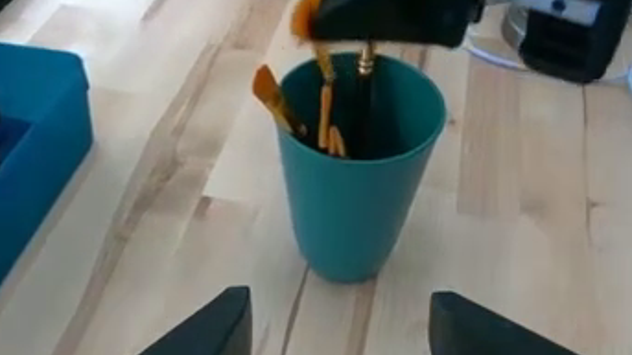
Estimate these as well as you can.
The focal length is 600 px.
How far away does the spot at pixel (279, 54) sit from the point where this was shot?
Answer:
53.4 cm
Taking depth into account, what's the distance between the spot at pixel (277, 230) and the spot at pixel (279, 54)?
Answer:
19.8 cm
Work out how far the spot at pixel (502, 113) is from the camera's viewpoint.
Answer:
48.4 cm
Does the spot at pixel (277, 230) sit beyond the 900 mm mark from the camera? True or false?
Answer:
False
